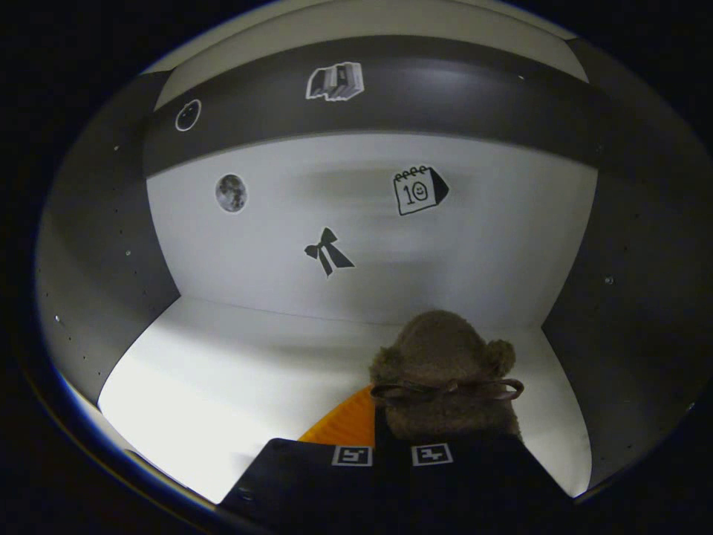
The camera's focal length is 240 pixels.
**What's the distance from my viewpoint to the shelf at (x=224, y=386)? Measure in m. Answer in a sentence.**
The shelf at (x=224, y=386) sits 0.17 m from the camera.

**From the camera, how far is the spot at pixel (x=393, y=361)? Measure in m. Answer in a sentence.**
Measured from the camera, the spot at pixel (x=393, y=361) is 0.13 m away.

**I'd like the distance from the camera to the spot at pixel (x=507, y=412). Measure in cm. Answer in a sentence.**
In this image, the depth of the spot at pixel (x=507, y=412) is roughly 8 cm.

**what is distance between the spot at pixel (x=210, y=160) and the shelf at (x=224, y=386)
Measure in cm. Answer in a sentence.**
From the spot at pixel (x=210, y=160) to the shelf at (x=224, y=386) it is 25 cm.

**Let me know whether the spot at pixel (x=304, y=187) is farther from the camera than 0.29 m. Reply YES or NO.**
NO

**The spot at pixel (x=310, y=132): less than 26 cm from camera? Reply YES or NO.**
YES

